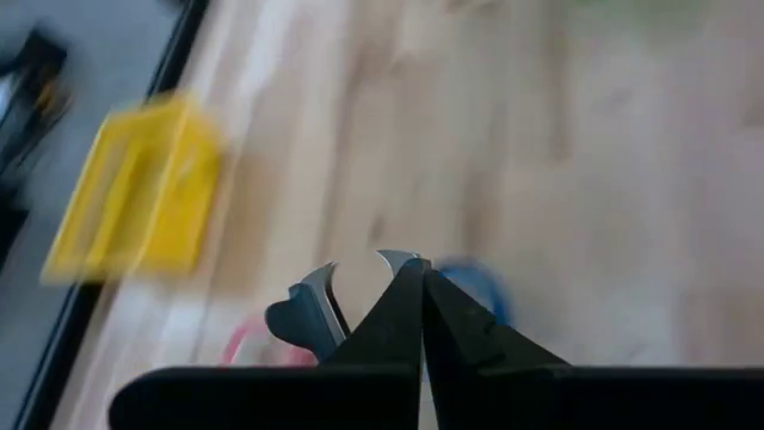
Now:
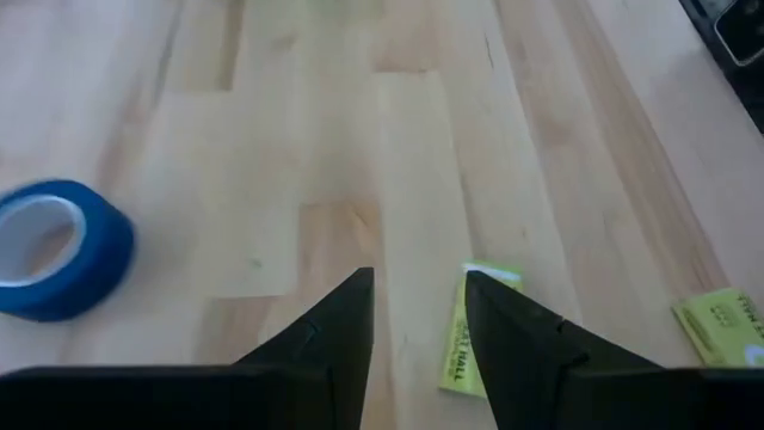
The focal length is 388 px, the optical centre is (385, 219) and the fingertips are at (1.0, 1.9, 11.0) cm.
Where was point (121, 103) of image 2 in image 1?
[463, 169]
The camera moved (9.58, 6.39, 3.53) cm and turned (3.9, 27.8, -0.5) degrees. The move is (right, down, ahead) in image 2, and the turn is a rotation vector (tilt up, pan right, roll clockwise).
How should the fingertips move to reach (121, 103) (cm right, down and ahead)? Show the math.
Same point in image 1: (463, 169)
Lens distortion: small
Corrected for the turn = (463, 169) rotated by (-3.9, -27.8, 0.5) degrees = (271, 195)
Shift in x = 271 - 121 = 150 px
Pixels from centre = 271 - 385 = -114 px
Depth = (focal length × move right - pixels from centre × move ahead) / shift = (388 × 9.58 - (-114) × 3.53) / 150 = (3717.04 - (-402.42)) / 150 = 4119.46 / 150 = 27.5 cm
Right of the camera ≈ -19.0 cm
Down from the camera ≈ -8.3 cm
From the fingertips = (right, down, depth) - fingertips = (-19.0, -8.3, 27.5) - (1.0, 1.9, 11.0) = (-20.0, -10.2, 16.5) cm
Would the fingertips close on that exact spot? no
